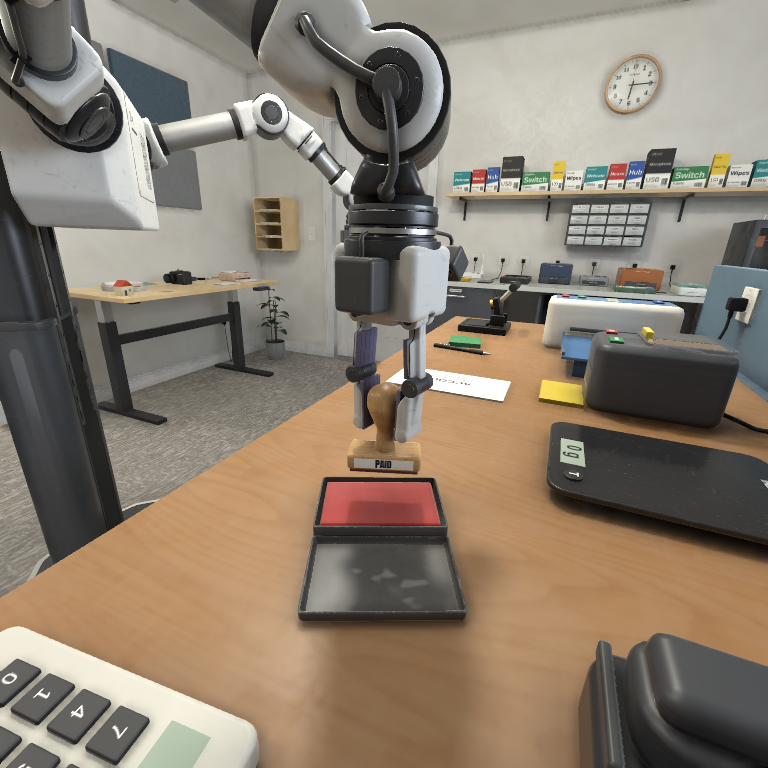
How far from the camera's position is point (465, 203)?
3.027 metres

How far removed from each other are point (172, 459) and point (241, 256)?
2.312 meters

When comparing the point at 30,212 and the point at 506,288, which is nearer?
the point at 30,212

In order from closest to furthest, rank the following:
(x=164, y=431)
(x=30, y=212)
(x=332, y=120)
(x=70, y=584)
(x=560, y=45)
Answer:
(x=70, y=584), (x=30, y=212), (x=164, y=431), (x=560, y=45), (x=332, y=120)

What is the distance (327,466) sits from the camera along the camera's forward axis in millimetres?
431

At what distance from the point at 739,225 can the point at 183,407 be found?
3.591 m

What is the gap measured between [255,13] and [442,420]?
1.462ft

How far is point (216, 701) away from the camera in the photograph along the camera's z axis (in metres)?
0.209

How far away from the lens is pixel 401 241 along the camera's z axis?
25.3 centimetres

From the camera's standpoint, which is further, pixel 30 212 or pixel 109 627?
pixel 30 212

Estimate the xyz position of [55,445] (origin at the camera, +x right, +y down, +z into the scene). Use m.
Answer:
(-0.692, 0.130, 0.833)

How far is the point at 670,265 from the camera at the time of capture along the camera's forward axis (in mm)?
2646

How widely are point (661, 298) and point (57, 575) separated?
2.672 metres

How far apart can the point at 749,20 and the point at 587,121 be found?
84.8 centimetres

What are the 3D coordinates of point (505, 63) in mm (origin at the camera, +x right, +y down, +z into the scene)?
(824, -2174, 2681)

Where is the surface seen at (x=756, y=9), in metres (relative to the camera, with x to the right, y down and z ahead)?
(2.040, -2.051, 2.165)

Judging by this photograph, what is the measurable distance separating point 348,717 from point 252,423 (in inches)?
95.24

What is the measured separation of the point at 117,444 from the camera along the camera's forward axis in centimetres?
218.8

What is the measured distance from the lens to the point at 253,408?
270.3cm

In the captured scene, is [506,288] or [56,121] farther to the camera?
[506,288]

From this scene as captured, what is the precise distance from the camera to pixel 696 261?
101.97 inches

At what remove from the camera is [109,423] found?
2.428 m

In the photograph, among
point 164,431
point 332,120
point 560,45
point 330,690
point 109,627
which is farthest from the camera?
point 332,120
